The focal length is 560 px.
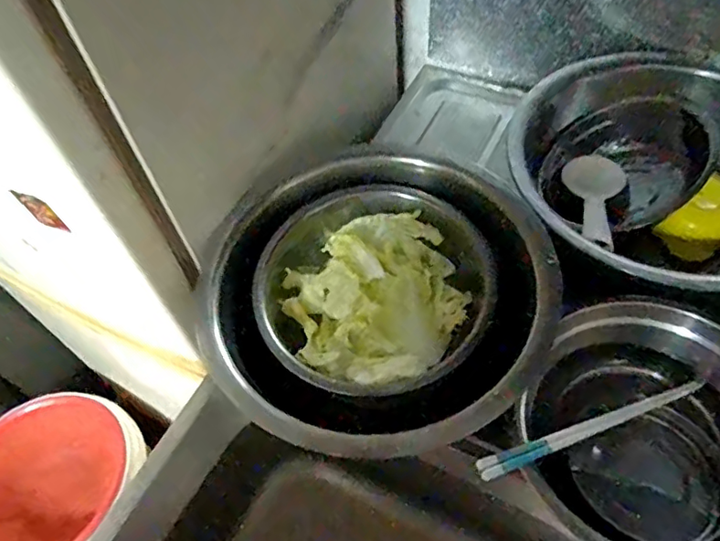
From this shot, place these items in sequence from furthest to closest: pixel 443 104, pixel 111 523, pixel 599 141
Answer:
1. pixel 443 104
2. pixel 599 141
3. pixel 111 523

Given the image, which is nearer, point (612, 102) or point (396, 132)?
point (612, 102)

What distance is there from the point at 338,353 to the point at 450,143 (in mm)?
359

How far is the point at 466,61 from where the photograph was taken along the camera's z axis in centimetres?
81.5

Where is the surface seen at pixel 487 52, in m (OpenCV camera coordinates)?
(0.181, -0.309, 0.788)

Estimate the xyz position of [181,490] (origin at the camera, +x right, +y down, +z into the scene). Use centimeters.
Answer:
(-17.1, 21.1, 53.3)

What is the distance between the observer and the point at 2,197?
867mm

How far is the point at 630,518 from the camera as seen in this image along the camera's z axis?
17.89 inches

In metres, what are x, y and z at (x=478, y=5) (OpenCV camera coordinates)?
(0.159, -0.357, 0.748)

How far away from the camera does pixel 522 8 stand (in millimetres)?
721

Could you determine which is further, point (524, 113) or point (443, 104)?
point (443, 104)

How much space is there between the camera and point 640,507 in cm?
46.3

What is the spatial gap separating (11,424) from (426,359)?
2.877 feet

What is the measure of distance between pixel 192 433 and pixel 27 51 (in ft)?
1.567

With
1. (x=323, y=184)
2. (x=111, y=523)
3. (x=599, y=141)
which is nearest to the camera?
(x=111, y=523)

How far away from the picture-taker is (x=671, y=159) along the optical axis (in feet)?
2.084

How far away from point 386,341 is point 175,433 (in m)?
0.227

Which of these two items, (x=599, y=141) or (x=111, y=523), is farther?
(x=599, y=141)

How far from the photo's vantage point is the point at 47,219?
0.487m

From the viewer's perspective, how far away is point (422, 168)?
0.586 meters

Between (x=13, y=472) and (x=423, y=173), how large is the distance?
948 mm

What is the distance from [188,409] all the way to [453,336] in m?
0.277

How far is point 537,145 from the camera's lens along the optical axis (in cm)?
69.1
